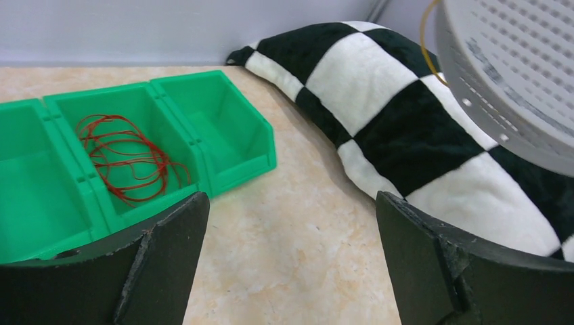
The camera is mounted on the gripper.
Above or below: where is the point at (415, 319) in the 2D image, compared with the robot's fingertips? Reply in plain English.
In the 2D image, the point at (415, 319) is below the robot's fingertips.
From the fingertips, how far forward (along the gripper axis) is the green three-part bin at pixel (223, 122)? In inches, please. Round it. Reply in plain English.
Looking down the gripper's axis, the fingertips are behind the green three-part bin at pixel (223, 122) by 12 inches.
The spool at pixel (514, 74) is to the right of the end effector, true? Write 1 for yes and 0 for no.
1
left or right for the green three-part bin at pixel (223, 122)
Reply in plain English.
To grasp the green three-part bin at pixel (223, 122), the jaws have to slide left.
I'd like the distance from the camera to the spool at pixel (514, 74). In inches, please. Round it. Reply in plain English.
The z-distance from the camera to the spool at pixel (514, 74) is 7 inches.
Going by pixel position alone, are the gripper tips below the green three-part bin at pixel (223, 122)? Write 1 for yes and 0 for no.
1.
